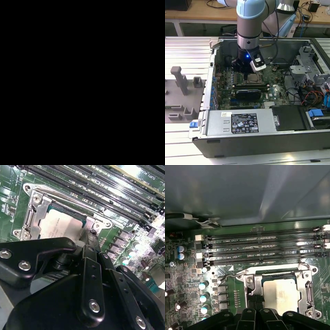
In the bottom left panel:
Operator: Which is farther out, point 47,266 or point 11,178?
Robot: point 11,178
Operator: Which is farther out, point 60,251 or the cpu near 60,226?
Robot: cpu near 60,226
Operator: Which is farther out, point 50,186 or point 9,311?
Robot: point 50,186
Operator: Which is farther out, point 148,278 or point 146,213?
Robot: point 148,278
Operator: Measure how far point 9,311 and the cpu near 60,226 are from each other. Answer in centimetres.
Robot: 10.5
Operator: Any idea how far point 148,278 is from point 11,178? Answer in centimetres.
Robot: 20.6
Operator: How much is the distance from point 60,251 to point 146,213? Answer in centimetres.
Robot: 10.6
